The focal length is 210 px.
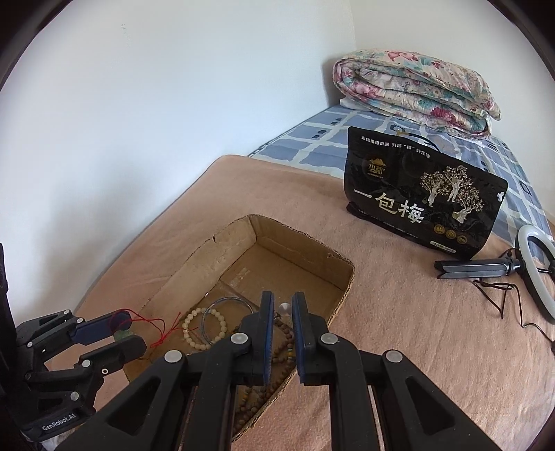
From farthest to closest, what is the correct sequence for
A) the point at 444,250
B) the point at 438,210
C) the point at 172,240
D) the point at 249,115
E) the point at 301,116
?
the point at 301,116 > the point at 249,115 > the point at 172,240 > the point at 444,250 > the point at 438,210

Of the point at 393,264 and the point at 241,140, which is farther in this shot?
the point at 241,140

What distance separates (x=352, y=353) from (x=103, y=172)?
0.461 m

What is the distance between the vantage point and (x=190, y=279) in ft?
0.843

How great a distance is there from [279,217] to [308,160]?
21.9 cm

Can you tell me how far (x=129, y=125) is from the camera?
29.4 centimetres

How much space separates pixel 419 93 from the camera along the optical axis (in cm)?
55.3

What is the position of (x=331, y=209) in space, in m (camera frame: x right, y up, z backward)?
(0.090, 0.054, -0.360)

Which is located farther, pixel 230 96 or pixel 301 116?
pixel 301 116

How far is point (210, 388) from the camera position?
0.053m

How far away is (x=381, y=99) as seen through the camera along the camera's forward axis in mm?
662

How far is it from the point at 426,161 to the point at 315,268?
0.203 m

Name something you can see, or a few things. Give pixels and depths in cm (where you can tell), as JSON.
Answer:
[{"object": "red cord", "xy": [158, 324]}, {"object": "open cardboard box", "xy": [349, 281]}, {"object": "ring light", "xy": [536, 274]}, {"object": "black snack bag", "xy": [423, 205], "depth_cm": 24.0}, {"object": "folded floral quilt", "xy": [413, 90], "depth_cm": 56.3}, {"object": "small silvery bead earring", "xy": [284, 308]}]

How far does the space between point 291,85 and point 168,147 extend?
1.621ft

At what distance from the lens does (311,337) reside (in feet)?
0.265

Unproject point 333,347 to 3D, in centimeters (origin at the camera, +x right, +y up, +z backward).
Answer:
(2.1, -4.1, -7.3)

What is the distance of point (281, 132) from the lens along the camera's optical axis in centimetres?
67.0

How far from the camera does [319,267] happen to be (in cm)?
26.4
